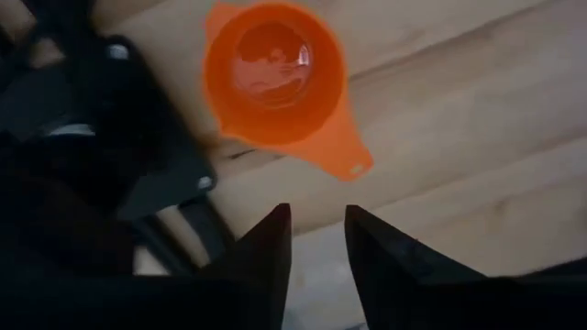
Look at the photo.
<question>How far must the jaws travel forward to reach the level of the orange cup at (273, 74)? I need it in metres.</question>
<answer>The remaining forward travel before the fingers are even with the orange cup at (273, 74) is 0.124 m.</answer>
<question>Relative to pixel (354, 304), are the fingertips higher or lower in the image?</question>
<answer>In the image, the fingertips appear higher than pixel (354, 304).</answer>
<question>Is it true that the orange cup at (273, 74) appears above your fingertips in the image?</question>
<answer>Yes.</answer>
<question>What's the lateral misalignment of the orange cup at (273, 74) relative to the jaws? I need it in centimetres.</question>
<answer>The side offset from the fingertips to the orange cup at (273, 74) works out to 2.6 cm left.</answer>
